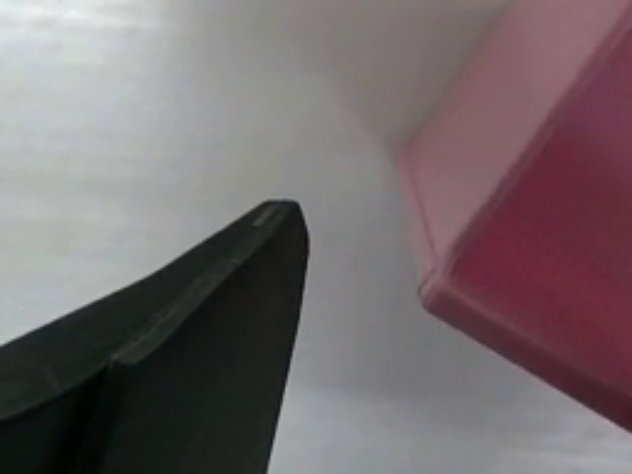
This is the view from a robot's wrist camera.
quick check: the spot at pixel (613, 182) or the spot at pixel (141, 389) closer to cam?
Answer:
the spot at pixel (141, 389)
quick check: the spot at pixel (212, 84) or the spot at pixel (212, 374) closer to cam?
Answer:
the spot at pixel (212, 374)
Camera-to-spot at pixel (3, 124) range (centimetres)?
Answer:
approximately 19.5 cm
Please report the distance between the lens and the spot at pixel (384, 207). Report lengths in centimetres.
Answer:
approximately 19.9 cm
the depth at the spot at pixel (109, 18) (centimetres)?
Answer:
approximately 18.8 cm
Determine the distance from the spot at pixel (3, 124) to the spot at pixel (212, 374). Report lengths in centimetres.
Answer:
approximately 10.5 cm
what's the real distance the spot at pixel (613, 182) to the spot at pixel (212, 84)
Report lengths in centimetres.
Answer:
approximately 8.2 cm
